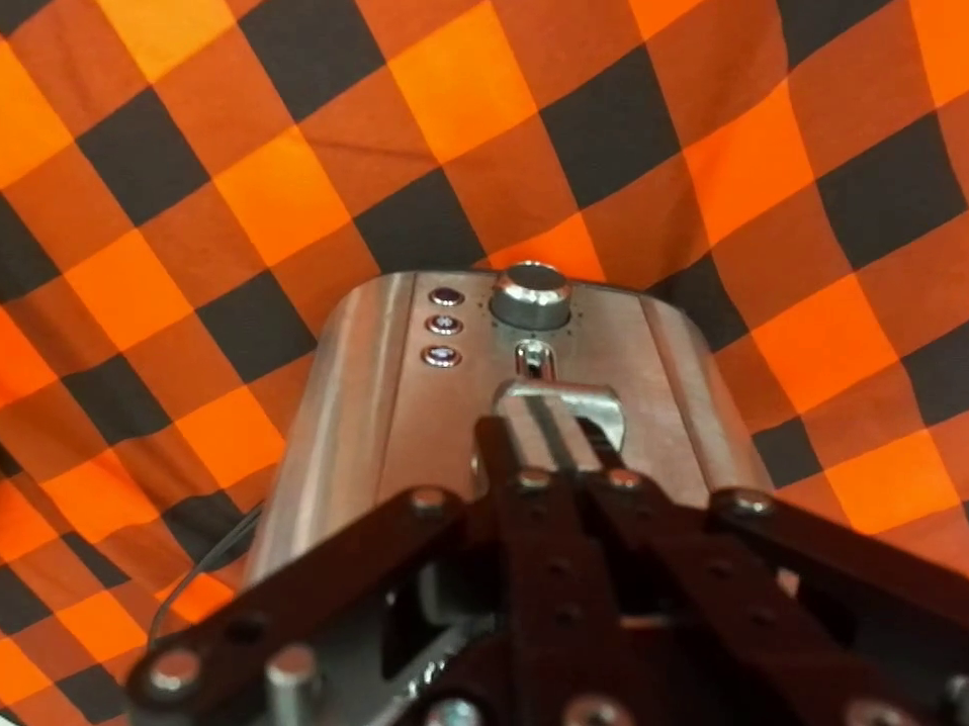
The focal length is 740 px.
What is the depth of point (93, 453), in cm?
34.7
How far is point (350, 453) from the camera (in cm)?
20.3
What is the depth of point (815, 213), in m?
0.270
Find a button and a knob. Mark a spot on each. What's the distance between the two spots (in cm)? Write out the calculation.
Button: pixel (445, 325), depth ≈ 24.8 cm
Knob: pixel (530, 289), depth ≈ 24.4 cm
Offset across the image ≈ 3.0 cm
Depth offset = 24.8 − 24.4 = 0.4 cm
Total distance = √(offset across the image² + depth offset²) = √(3.0² + 0.4²) = 3.0 cm
